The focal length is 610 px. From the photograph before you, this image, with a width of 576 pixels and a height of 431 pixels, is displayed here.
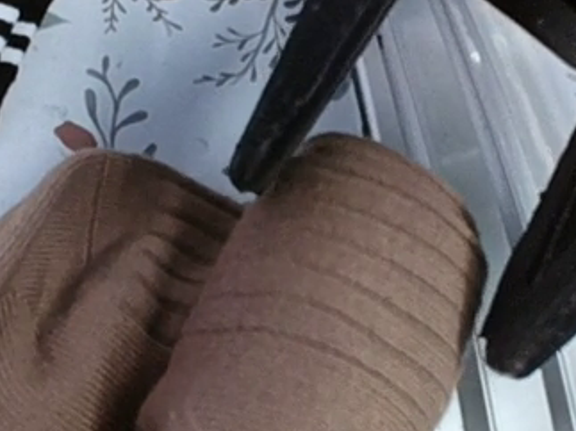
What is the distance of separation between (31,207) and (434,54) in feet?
0.478

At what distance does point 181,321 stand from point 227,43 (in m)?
0.089

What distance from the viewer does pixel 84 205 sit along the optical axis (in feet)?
0.370

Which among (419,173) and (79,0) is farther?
(79,0)

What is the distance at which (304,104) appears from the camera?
3.23 inches

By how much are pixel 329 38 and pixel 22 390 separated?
0.074m

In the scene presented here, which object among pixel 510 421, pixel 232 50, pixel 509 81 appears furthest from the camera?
pixel 509 81

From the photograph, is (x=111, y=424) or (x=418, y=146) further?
(x=418, y=146)

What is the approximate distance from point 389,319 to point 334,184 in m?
0.023

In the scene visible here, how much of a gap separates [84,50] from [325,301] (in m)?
0.102

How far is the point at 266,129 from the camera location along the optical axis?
8.4cm

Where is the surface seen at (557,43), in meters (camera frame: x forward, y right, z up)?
(0.129, 0.063, 0.040)

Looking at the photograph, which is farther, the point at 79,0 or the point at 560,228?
the point at 79,0

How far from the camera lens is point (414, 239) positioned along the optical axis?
0.305 feet

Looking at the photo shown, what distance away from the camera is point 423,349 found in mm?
85

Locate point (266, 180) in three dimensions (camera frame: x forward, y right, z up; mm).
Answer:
(88, -3, 5)

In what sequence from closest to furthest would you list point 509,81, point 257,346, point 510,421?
point 257,346, point 510,421, point 509,81

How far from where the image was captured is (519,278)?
0.100 meters

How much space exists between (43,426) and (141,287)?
3.1 cm

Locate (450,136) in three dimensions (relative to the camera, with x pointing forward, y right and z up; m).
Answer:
(0.180, 0.050, 0.024)

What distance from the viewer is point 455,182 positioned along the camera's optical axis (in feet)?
0.560

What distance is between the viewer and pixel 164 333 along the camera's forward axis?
4.17 inches

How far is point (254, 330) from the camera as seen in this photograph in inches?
3.20
